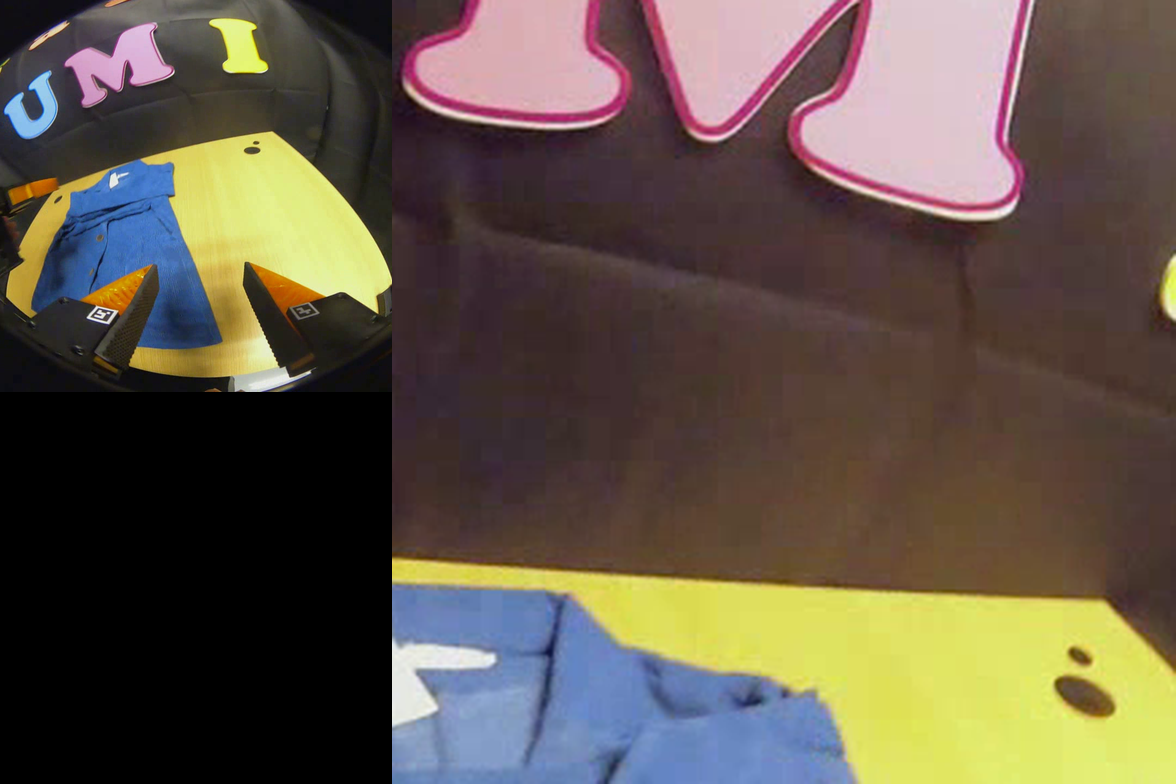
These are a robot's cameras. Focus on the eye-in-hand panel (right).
[request] is the spot at pixel (417, 783) further away than 20 cm from cam
[reply] yes
[request] Are the camera and the spot at pixel (775, 443) separated by more than 33 cm?
[reply] yes
[request] Taking depth into account, what's the distance between the spot at pixel (784, 726) and the spot at pixel (417, 783)?
[reply] about 18.7 cm
[request] Does the spot at pixel (738, 553) appear deeper in the image than the spot at pixel (703, 696)?
[reply] yes
